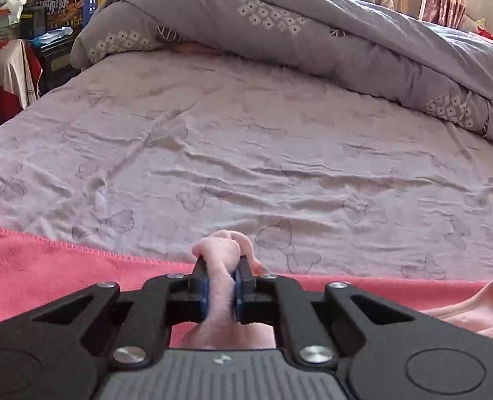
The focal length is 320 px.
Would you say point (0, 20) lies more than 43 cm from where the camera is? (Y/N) Y
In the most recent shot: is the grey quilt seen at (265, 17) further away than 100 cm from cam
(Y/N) N
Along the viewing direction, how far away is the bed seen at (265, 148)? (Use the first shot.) Depth: 37.5 cm.
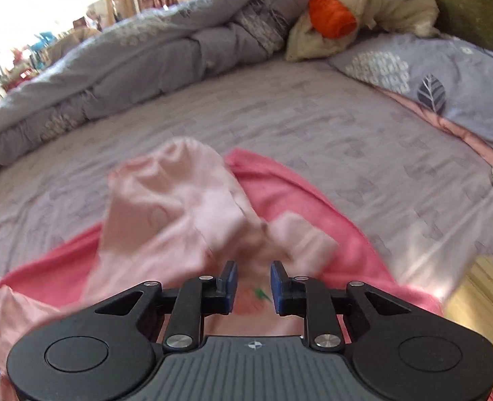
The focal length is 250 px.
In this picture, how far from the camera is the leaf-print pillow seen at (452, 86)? That's 32.8 cm.
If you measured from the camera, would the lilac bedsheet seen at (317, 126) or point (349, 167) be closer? That would be point (349, 167).
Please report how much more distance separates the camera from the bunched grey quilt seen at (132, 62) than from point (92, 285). 30.8 cm.
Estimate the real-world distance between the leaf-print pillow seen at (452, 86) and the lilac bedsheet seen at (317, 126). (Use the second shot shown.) 30.2 cm
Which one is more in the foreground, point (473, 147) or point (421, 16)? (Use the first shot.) Point (473, 147), by the look of it.
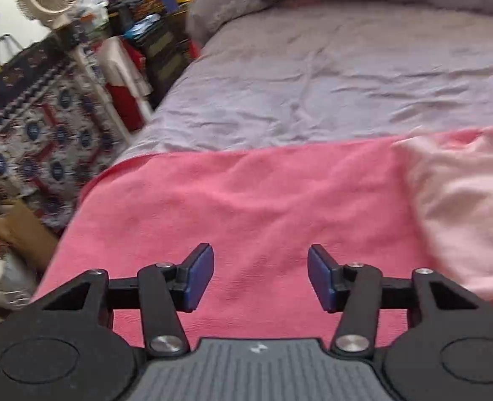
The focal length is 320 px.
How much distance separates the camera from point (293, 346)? 6.3 cm.
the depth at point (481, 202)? Estimated at 18.1 cm.
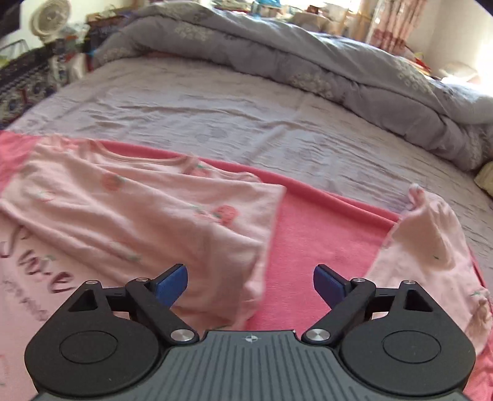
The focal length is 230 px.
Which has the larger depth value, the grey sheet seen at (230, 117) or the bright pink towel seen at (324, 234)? The grey sheet sits farther back.
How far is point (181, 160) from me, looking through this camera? About 30.2 cm from the camera.
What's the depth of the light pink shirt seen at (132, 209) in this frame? The light pink shirt seen at (132, 209) sits about 22.8 cm away.
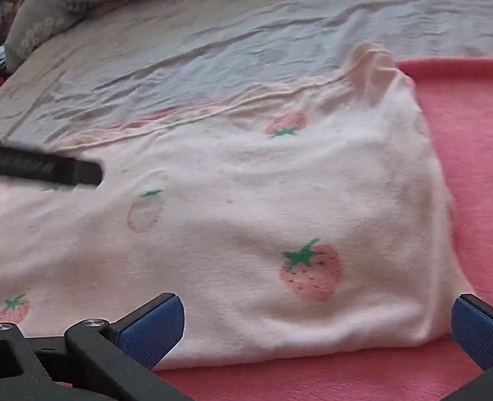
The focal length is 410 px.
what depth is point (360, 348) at Roughly 17.1 cm.
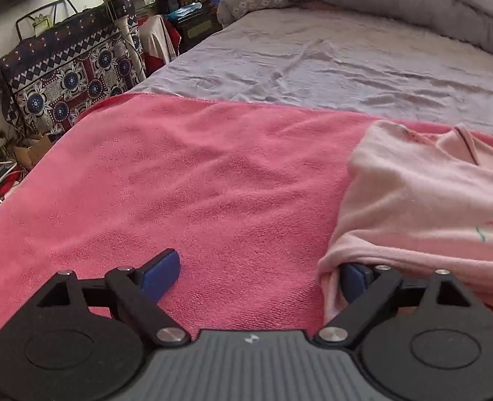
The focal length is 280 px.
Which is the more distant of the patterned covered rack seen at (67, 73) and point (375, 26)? It's the patterned covered rack seen at (67, 73).
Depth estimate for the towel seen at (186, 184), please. Its depth is about 20.4 cm.
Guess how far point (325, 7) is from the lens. Estimated at 61.3 cm.
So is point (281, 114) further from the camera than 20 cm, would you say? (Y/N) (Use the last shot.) Y
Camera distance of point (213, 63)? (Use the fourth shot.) Somewhere near 67.3 cm.
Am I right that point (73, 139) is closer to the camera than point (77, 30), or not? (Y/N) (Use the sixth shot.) Y
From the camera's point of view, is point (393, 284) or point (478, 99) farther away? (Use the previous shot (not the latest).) Looks like point (478, 99).
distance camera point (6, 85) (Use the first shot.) 102.7 cm, roughly.
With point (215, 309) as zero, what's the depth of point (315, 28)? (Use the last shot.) Roughly 35.2 cm farther from the camera.
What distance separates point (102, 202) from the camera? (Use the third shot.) Close to 31.7 cm.
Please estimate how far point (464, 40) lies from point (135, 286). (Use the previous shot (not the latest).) Roughly 38.3 cm.
